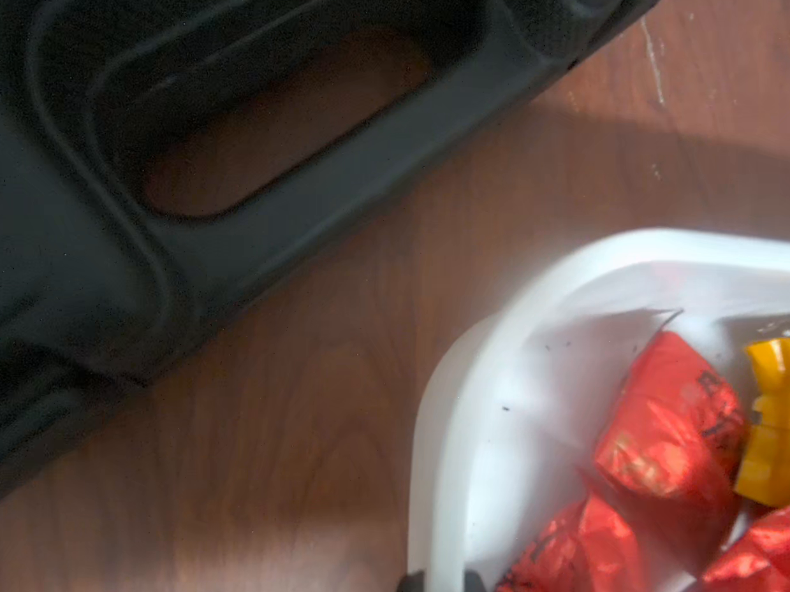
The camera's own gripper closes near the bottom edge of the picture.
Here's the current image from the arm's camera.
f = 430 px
Give the two-axis move, ignoring depth, that centers the gripper on the black case seen at 29,65. Answer in cm. Reply in plain English.
I'd say 5.6 cm left and 9.3 cm up.
How far does the TCP still need to travel forward to reach the level of the black case seen at 29,65 (cm)? Reply in plain English.
It's 0.6 cm.
